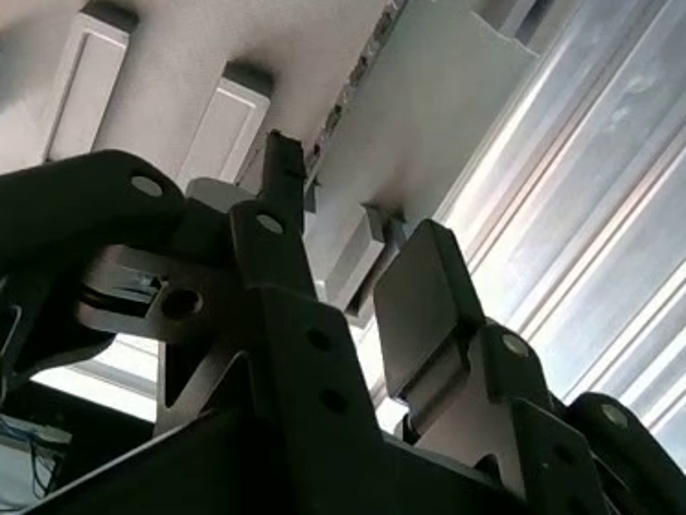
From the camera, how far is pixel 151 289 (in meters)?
0.114

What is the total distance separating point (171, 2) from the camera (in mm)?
225

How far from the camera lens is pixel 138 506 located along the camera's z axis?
2.67 inches

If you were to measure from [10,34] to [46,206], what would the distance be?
0.534 feet

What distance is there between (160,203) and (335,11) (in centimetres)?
14.1

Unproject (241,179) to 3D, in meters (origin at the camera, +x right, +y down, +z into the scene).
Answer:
(-0.035, -0.027, 0.253)

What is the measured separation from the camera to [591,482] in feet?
0.313

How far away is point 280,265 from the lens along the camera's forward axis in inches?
4.34

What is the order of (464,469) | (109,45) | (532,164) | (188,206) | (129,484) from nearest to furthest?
1. (129,484)
2. (464,469)
3. (188,206)
4. (109,45)
5. (532,164)

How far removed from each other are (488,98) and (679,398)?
0.171 meters

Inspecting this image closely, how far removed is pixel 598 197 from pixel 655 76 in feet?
0.152

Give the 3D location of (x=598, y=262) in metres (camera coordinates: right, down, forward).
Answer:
(0.099, 0.002, 0.289)

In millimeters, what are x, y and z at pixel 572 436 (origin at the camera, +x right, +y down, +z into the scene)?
(32, 25, 103)

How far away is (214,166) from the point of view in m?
0.244

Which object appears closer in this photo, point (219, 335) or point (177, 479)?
point (177, 479)

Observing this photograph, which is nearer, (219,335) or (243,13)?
(219,335)

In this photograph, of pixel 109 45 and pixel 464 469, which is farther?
pixel 109 45

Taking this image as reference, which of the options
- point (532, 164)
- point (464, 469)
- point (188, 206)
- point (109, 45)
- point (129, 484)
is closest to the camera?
point (129, 484)

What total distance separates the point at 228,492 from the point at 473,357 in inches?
2.30

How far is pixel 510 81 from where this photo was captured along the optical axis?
0.246 m

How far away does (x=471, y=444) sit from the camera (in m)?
0.110

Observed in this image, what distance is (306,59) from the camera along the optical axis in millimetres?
237

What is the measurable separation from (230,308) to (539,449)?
4.6cm
